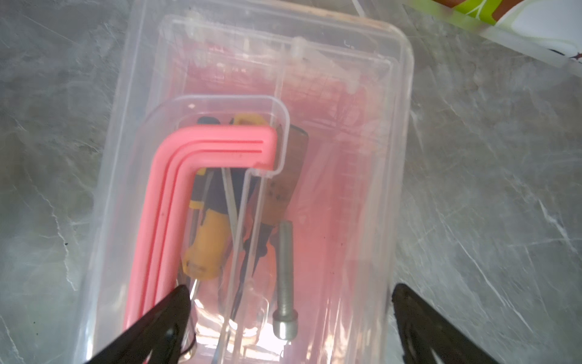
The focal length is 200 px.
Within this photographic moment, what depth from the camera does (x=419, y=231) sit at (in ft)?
0.737

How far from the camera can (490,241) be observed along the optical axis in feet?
0.749

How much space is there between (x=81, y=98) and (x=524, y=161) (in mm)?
493

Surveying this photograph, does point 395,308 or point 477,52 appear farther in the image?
point 477,52

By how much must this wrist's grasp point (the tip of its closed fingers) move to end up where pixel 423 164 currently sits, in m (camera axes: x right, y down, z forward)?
(0.150, -0.067, 0.135)

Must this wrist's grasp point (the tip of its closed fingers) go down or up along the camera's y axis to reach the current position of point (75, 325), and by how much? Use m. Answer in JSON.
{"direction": "down", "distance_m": 0.082}

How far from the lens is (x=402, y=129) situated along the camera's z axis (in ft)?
0.759

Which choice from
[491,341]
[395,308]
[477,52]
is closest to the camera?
[395,308]

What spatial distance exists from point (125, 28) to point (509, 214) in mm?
467

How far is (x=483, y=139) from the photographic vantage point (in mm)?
236

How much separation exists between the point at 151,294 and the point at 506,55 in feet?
1.345

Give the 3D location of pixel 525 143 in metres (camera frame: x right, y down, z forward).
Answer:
(0.274, -0.042, 0.238)

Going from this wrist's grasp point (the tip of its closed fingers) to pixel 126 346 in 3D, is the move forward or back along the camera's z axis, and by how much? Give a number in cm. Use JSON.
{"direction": "back", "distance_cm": 3.3}

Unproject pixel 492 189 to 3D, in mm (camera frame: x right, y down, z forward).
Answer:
(229, 8, 232)

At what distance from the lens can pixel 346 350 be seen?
0.210 meters

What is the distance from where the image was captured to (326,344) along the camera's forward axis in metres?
0.209

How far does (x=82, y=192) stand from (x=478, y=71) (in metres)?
0.455

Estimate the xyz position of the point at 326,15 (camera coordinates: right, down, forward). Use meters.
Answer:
(0.041, -0.177, 0.235)

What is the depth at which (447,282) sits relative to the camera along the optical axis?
0.731 ft

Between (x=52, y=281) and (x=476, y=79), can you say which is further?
(x=476, y=79)

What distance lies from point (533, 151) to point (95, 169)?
48.4cm

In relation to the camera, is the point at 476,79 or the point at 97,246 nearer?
the point at 97,246

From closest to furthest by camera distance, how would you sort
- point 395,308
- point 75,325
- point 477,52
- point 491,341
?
point 395,308, point 75,325, point 491,341, point 477,52

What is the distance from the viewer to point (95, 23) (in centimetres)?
22.1

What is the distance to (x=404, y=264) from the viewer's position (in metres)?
0.221

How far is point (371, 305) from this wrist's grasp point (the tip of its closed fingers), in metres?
0.165

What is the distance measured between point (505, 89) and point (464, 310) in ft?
0.793
